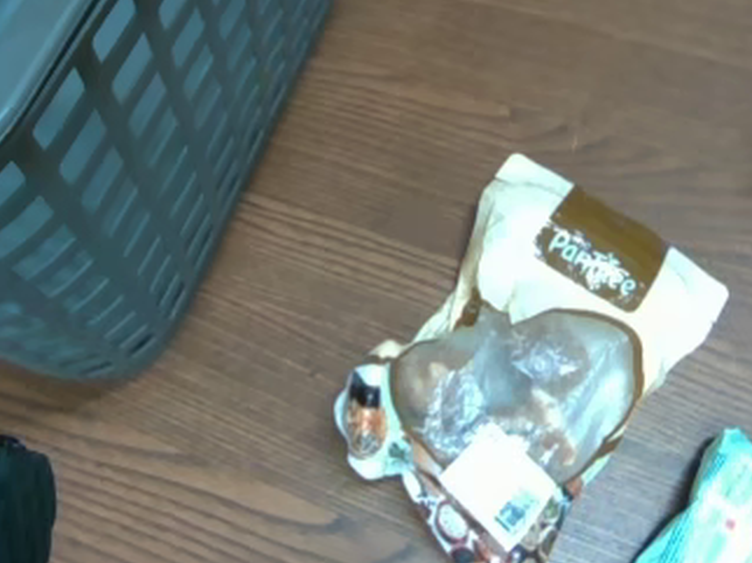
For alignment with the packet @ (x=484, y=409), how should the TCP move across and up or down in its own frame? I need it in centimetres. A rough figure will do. Move 4 centimeters to the right and 19 centimeters down.
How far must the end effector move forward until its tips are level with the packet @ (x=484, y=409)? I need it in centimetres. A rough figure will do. Still 23 centimeters.
